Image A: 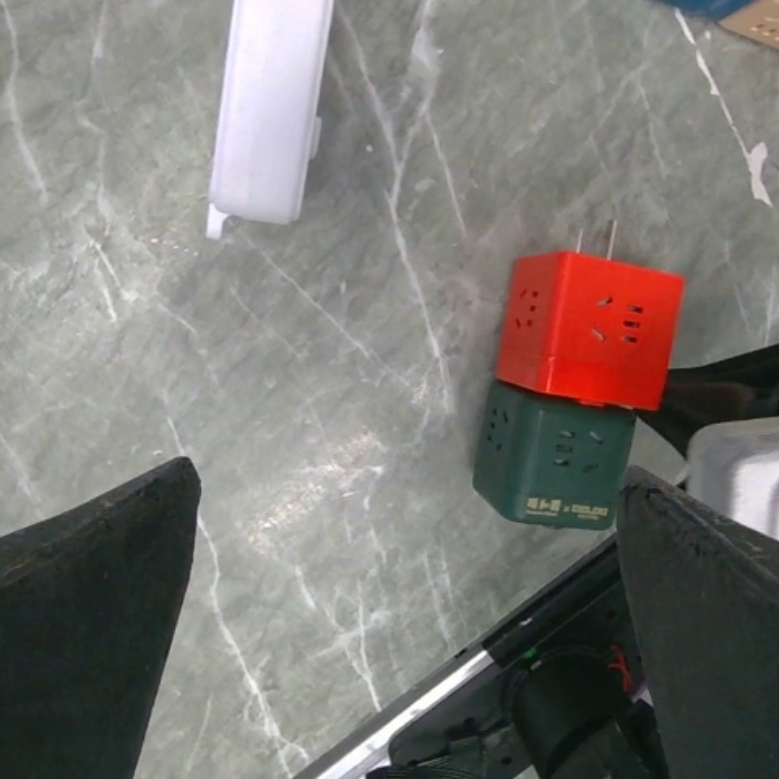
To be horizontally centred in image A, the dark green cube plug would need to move left.
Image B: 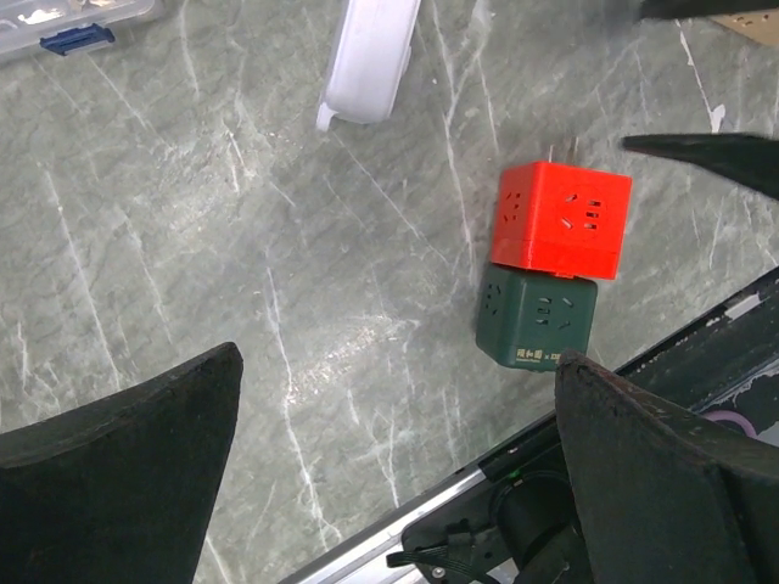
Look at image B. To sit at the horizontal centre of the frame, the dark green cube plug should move left.
